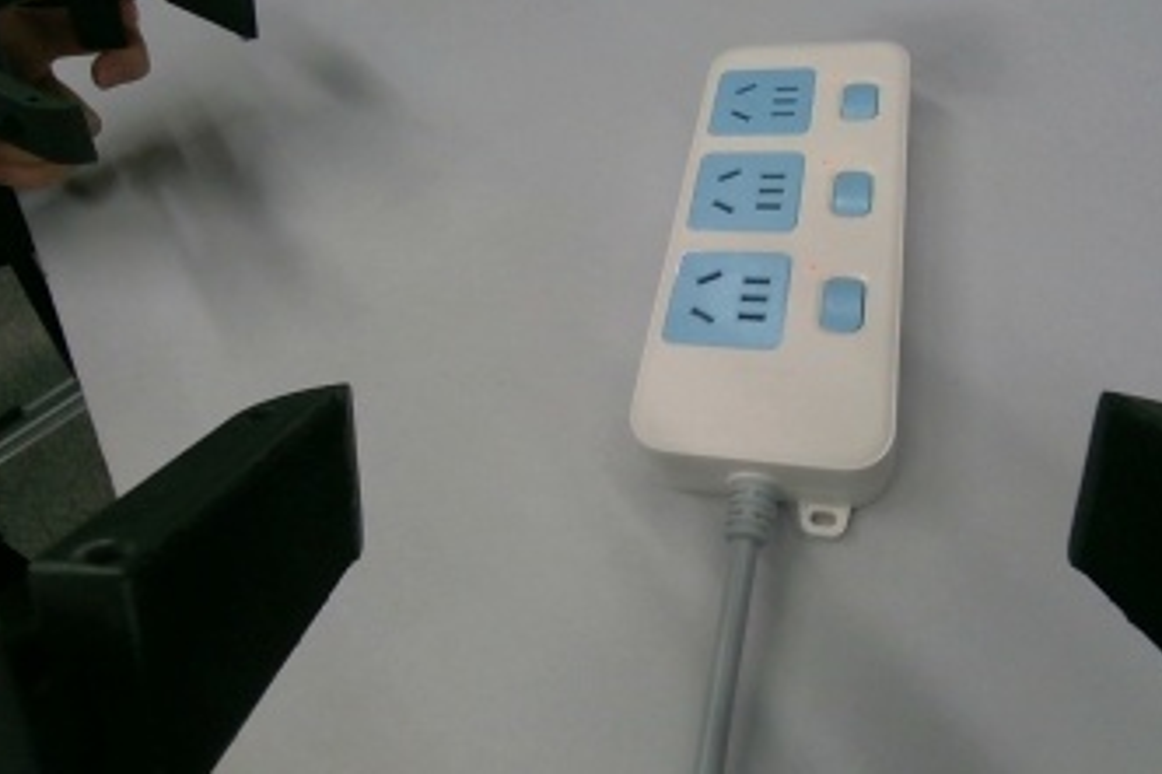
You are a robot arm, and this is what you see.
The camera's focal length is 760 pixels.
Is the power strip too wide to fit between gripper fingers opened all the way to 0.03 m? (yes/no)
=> Yes
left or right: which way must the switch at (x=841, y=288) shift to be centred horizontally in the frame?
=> Left
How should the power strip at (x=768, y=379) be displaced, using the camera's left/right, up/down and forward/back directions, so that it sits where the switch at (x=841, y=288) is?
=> Right by 0.023 m / up by 0.025 m / forward by 0.010 m
